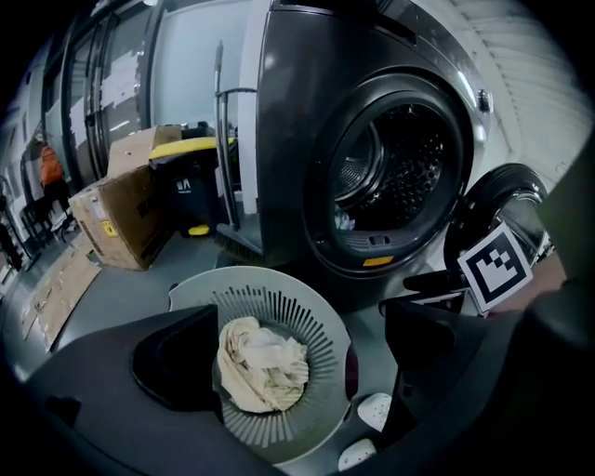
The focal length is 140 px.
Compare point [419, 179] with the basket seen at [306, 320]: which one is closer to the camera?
the basket seen at [306, 320]
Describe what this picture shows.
A wide-angle view from a gripper shows a laundry basket with cream-coloured cloth in it, in front of a dark front-loading washing machine with its door open, with cardboard boxes and a dark bin with a yellow lid in the background.
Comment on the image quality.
The image has strong fisheye distortion with dark corners, and it looks somewhat soft.
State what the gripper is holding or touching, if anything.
The gripper doesn't appear to be holding anything between its jaws.
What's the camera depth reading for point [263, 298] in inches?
13.5 inches
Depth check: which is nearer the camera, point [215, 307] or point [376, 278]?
point [215, 307]
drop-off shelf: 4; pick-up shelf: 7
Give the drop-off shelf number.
The drop-off shelf is number 4.
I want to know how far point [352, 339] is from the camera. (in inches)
16.9 inches
